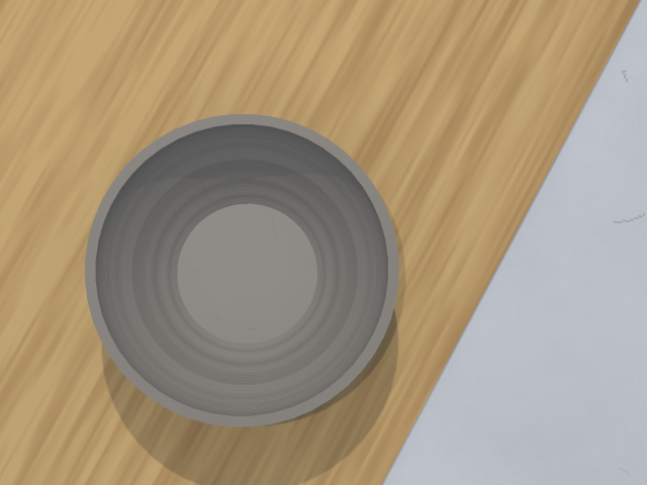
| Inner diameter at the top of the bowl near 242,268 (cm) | 8.9 |
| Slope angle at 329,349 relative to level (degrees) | 48 |
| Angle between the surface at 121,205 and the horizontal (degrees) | 60 |
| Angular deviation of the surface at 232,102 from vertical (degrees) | 90 |
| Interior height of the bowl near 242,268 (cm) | 2.5 |
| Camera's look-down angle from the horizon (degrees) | 85 |
